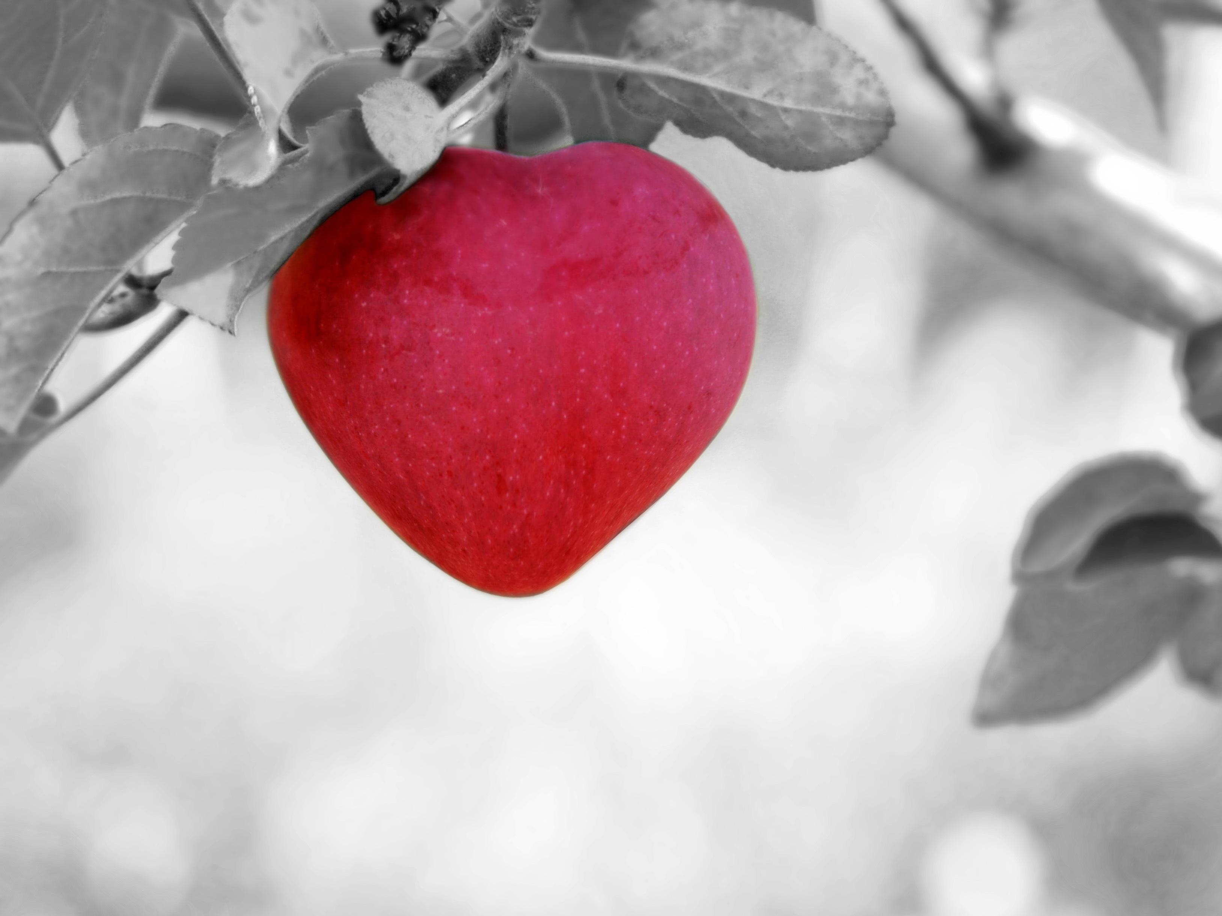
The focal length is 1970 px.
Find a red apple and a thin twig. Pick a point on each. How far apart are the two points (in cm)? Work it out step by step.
Red apple: pixel (519, 353), depth ≈ 30.1 cm
Thin twig: pixel (121, 369), depth ≈ 32.0 cm
Gap in the image plane ≈ 6.7 cm
Depth gap = 32.0 - 30.1 = 1.9 cm
Distance = √(gap in the image plane² + depth gap²) = √(6.7² + 1.9²) = 7.0 cm
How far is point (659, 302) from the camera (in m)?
0.31
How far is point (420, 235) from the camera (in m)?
0.29
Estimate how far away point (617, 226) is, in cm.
30.5
